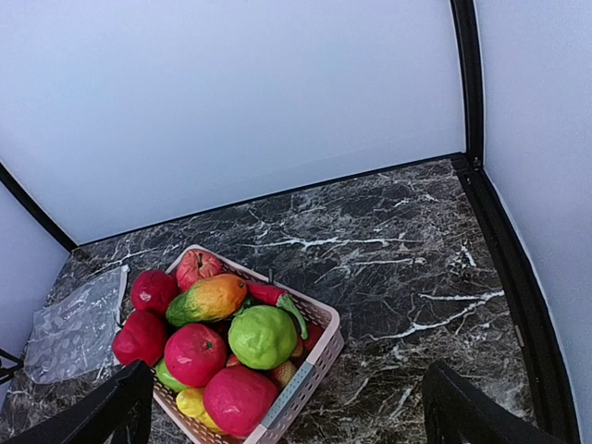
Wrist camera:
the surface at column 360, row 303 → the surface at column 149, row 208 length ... 58.9cm
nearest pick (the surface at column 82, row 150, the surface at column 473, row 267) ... the surface at column 473, row 267
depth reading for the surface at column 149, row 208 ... 76.2cm
